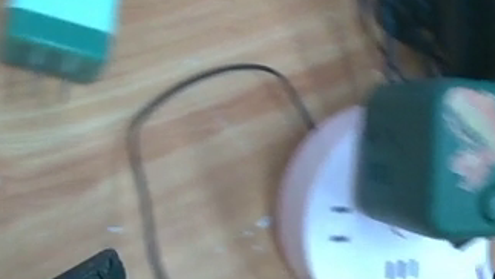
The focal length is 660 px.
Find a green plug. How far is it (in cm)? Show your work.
Position in the image: (460, 160)
Opposite edges: (452, 242), (465, 80)
Span in pixels = sqrt((465 - 452)**2 + (242 - 80)**2) = 163 px
True span ~ 5.6 cm
Depth = focal length * true span / span in pixels = 660 * 5.6 / 163 = 22.7 cm
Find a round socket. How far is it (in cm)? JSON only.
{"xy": [330, 247], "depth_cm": 28.2}
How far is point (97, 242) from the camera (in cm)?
27.1
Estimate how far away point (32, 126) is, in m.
0.27
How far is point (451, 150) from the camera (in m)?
0.23
